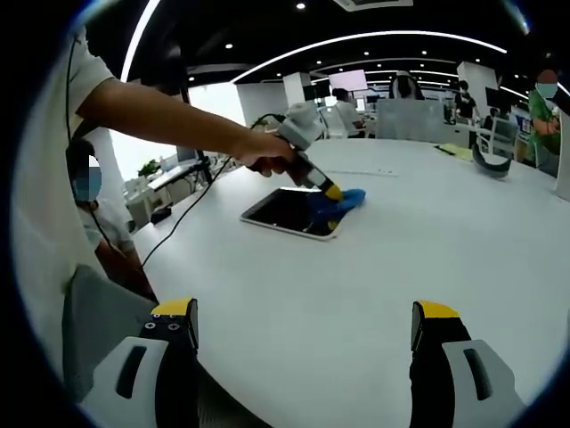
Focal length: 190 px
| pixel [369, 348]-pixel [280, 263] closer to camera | Pixel [369, 348] |
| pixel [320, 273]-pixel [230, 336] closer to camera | Pixel [230, 336] |
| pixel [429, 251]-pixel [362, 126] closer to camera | Pixel [429, 251] |
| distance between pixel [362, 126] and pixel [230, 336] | 105.3 inches |
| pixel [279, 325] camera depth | 7.3 inches |
